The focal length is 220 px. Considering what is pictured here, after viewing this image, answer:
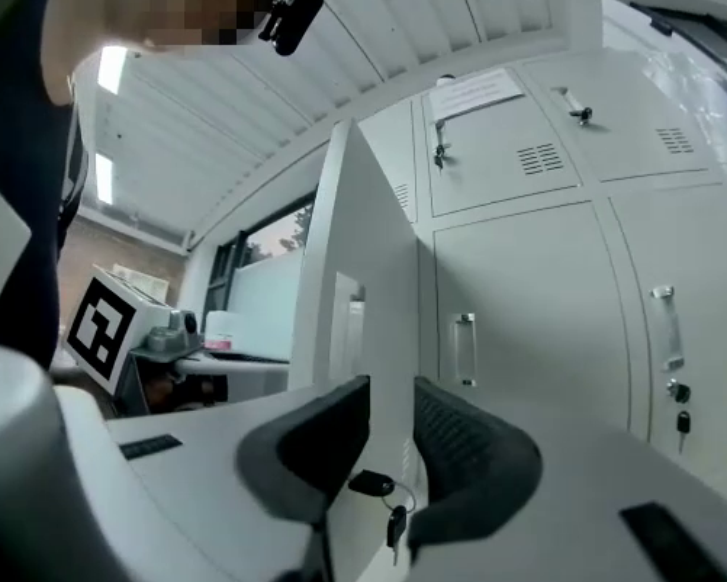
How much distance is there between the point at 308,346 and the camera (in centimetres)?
13.4

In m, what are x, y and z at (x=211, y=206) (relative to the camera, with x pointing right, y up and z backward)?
(-2.239, 1.154, -2.765)

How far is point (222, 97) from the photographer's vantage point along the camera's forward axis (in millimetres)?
1261

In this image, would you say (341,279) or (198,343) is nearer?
(341,279)

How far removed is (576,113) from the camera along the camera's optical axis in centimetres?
20.6

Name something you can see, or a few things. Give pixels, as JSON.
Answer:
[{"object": "hanging key", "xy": [392, 523]}]

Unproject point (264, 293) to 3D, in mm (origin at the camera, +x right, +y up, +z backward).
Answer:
(-988, -39, -2147)

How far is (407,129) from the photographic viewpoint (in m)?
0.454

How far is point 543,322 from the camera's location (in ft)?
0.747

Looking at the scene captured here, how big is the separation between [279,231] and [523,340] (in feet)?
8.106

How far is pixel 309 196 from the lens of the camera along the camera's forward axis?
205.4 centimetres

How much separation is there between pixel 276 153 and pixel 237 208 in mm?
903

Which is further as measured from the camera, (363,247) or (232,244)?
(232,244)

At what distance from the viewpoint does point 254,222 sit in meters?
2.691

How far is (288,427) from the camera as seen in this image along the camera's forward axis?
0.196 feet

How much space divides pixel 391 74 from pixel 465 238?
1.620 m

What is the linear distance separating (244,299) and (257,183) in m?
1.291

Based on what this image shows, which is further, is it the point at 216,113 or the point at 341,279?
the point at 216,113
